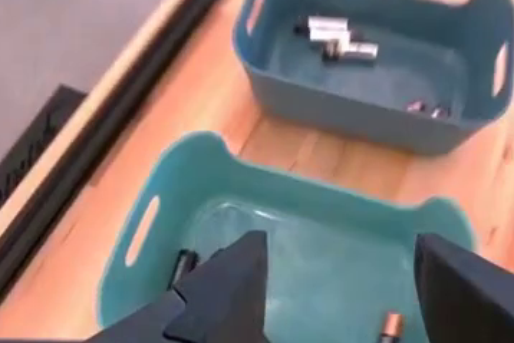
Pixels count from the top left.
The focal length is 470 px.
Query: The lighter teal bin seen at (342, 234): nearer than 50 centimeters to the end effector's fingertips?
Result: Yes.
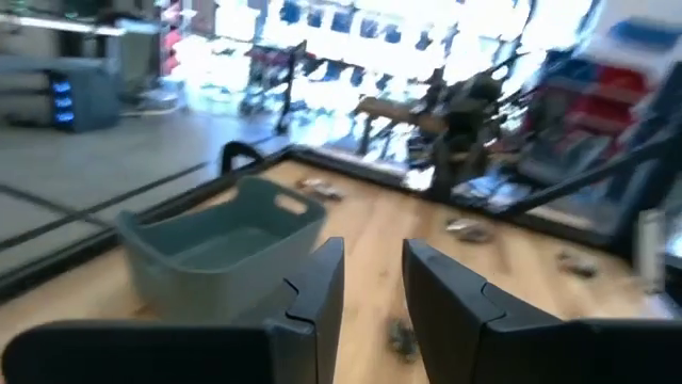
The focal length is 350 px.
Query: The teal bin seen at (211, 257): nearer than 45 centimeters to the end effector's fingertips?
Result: Yes.
